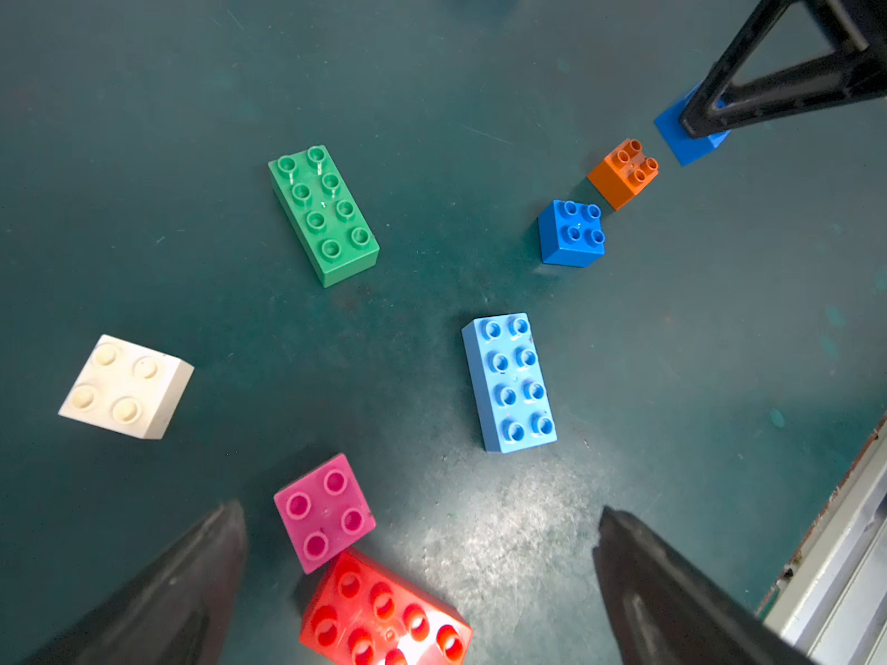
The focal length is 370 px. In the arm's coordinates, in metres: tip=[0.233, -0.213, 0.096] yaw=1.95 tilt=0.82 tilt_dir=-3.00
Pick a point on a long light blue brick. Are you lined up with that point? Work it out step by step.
Long light blue brick: at (510, 381)
Spot straight below the gripper: (378, 499)
Offset right in the image ≈ 0.061 m
Offset up in the image ≈ 0.051 m
Image right, in the arm's axes = (cos(yaw), sin(yaw)) = (cos(1.95), sin(1.95)) = (-0.370, 0.929)
Image up, in the arm's axes = (-sin(yaw), cos(yaw)) = (-0.929, -0.370)
Move = offset right × image right + offset up × image up = 0.061 × (-0.370, 0.929) + 0.051 × (-0.929, -0.370) = (-0.070, 0.038) m
Target = tip + move = (0.233, -0.213) + (-0.070, 0.038) = (0.163, -0.175) m
Distance to move = √((-0.070)² + 0.038²) = 0.080 m
Lined up (within 0.02 m)? 0.080 ≥ 0.02, so no
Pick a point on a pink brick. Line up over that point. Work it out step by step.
Pink brick: at (323, 513)
Spot straight below the gripper: (378, 499)
Offset right in the image ≈ -0.025 m
Offset up in the image ≈ -0.002 m
Image right, in the arm's axes = (cos(yaw), sin(yaw)) = (cos(1.95), sin(1.95)) = (-0.370, 0.929)
Image up, in the arm's axes = (-sin(yaw), cos(yaw)) = (-0.929, -0.370)
Move = offset right × image right + offset up × image up = -0.025 × (-0.370, 0.929) + (-0.002) × (-0.929, -0.370) = (0.011, -0.022) m
Target = tip + move = (0.233, -0.213) + (0.011, -0.022) = (0.244, -0.235) m
Distance to move = √(0.011² + (-0.022)²) = 0.025 m
Lined up before moving (within 0.02 m)? 0.025 ≥ 0.02, so no
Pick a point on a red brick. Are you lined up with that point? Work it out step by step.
Red brick: at (384, 618)
Spot straight below the gripper: (378, 499)
Offset right in the image ≈ 0.000 m
Offset up in the image ≈ -0.037 m
Image right, in the arm's axes = (cos(yaw), sin(yaw)) = (cos(1.95), sin(1.95)) = (-0.370, 0.929)
Image up, in the arm's axes = (-sin(yaw), cos(yaw)) = (-0.929, -0.370)
Move = offset right × image right + offset up × image up = 0.000 × (-0.370, 0.929) + (-0.037) × (-0.929, -0.370) = (0.034, 0.014) m
Target = tip + move = (0.233, -0.213) + (0.034, 0.014) = (0.267, -0.199) m
Distance to move = √(0.034² + 0.014²) = 0.037 m
Lined up (within 0.02 m)? 0.037 ≥ 0.02, so no
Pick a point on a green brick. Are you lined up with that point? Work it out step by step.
Green brick: at (323, 214)
Spot straight below the gripper: (378, 499)
Offset right in the image ≈ -0.034 m
Offset up in the image ≈ 0.123 m
Image right, in the arm's axes = (cos(yaw), sin(yaw)) = (cos(1.95), sin(1.95)) = (-0.370, 0.929)
Image up, in the arm's axes = (-sin(yaw), cos(yaw)) = (-0.929, -0.370)
Move = offset right × image right + offset up × image up = -0.034 × (-0.370, 0.929) + 0.123 × (-0.929, -0.370) = (-0.102, -0.077) m
Target = tip + move = (0.233, -0.213) + (-0.102, -0.077) = (0.131, -0.290) m
Distance to move = √((-0.102)² + (-0.077)²) = 0.128 m
Lined up (within 0.02 m)? 0.128 ≥ 0.02, so no
